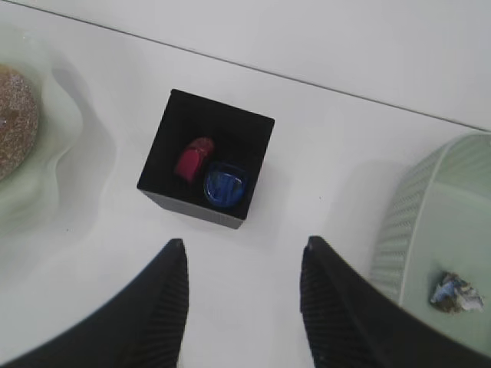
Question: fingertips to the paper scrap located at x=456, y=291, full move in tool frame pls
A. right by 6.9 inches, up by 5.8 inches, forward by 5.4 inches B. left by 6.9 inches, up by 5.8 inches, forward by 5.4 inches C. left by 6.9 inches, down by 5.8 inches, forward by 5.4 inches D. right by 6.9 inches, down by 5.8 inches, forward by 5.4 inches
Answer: D. right by 6.9 inches, down by 5.8 inches, forward by 5.4 inches

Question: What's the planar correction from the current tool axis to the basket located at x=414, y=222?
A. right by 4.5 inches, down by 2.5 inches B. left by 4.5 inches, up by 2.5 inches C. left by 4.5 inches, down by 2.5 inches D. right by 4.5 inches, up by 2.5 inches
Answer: A. right by 4.5 inches, down by 2.5 inches

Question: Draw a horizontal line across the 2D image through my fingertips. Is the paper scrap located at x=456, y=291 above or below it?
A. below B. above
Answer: A. below

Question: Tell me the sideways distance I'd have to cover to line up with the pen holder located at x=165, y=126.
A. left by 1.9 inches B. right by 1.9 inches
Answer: A. left by 1.9 inches

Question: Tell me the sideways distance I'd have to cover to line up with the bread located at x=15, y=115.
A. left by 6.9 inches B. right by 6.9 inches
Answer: A. left by 6.9 inches

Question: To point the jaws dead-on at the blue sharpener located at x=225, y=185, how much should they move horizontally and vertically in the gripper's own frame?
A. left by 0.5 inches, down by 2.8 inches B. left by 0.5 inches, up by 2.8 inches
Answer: A. left by 0.5 inches, down by 2.8 inches

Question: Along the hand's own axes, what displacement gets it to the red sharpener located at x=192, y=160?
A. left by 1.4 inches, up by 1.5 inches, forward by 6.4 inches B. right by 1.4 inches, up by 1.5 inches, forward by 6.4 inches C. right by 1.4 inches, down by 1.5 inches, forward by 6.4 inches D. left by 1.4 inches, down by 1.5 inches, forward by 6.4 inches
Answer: D. left by 1.4 inches, down by 1.5 inches, forward by 6.4 inches

